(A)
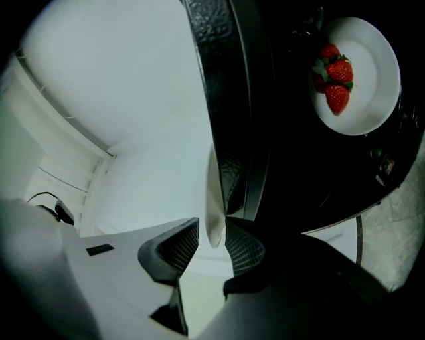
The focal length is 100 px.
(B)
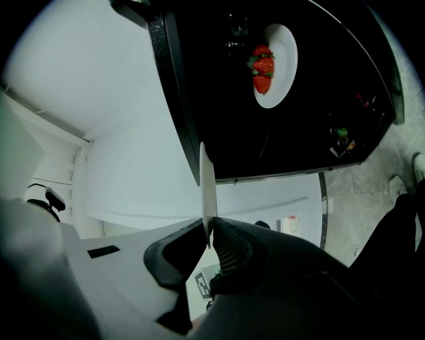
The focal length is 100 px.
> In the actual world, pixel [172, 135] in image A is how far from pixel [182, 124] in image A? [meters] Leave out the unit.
0.16
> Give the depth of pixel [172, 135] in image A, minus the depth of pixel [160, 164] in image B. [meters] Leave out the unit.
0.13
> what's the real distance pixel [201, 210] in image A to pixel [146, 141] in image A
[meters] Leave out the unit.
0.91
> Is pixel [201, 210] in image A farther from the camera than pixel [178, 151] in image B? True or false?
false
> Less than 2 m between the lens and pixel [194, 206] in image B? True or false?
true
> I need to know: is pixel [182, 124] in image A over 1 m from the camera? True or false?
false
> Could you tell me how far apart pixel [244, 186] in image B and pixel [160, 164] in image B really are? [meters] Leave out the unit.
0.65
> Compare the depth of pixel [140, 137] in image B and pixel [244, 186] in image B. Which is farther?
pixel [140, 137] in image B
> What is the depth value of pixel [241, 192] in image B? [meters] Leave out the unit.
0.66
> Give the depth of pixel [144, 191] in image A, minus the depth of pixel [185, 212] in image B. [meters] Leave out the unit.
0.10
